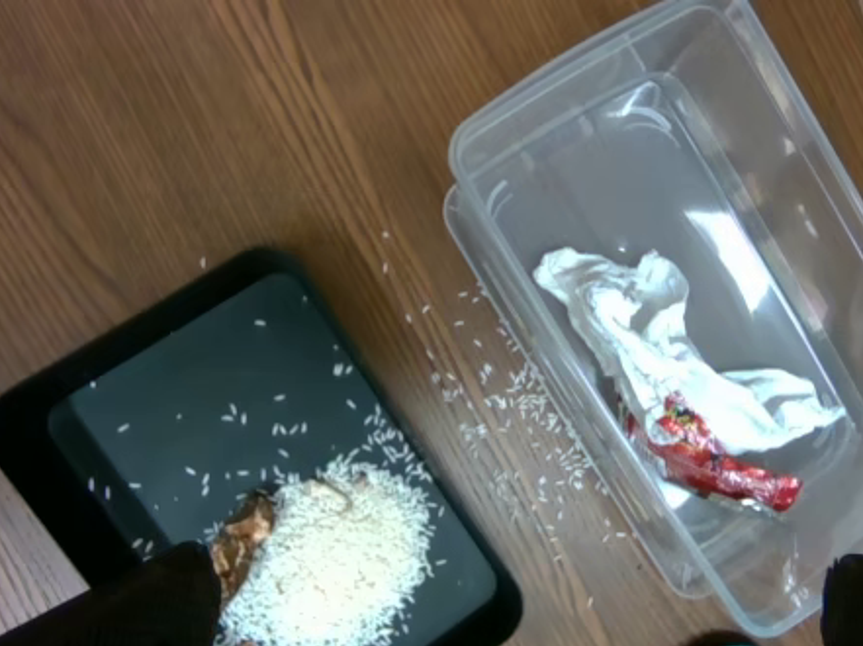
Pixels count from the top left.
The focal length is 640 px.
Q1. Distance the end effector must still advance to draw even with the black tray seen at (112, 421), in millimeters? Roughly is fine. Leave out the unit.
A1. 243

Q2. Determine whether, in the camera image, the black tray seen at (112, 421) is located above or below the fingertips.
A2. above

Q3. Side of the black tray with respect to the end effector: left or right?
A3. left

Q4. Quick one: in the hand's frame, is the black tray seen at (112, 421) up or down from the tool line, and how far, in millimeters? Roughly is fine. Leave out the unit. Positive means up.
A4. -125

